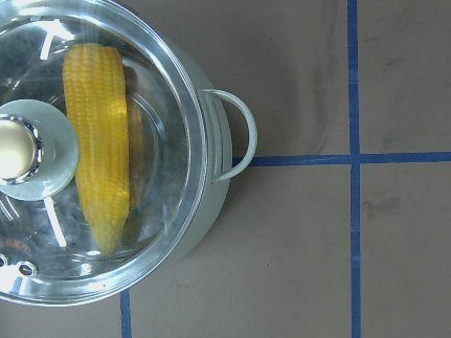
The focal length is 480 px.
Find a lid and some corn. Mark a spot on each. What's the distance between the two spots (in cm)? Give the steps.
Lid: pixel (51, 238), depth ≈ 37.9 cm
Corn: pixel (95, 96), depth ≈ 37.3 cm
Gap in the image plane ≈ 11.6 cm
Depth gap = 37.9 − 37.3 = 0.6 cm
Total distance = √(gap in the image plane² + depth gap²) = √(11.6² + 0.6²) = 11.6 cm
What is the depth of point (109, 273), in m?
0.383
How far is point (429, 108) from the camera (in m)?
0.490
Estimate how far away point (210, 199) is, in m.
0.411
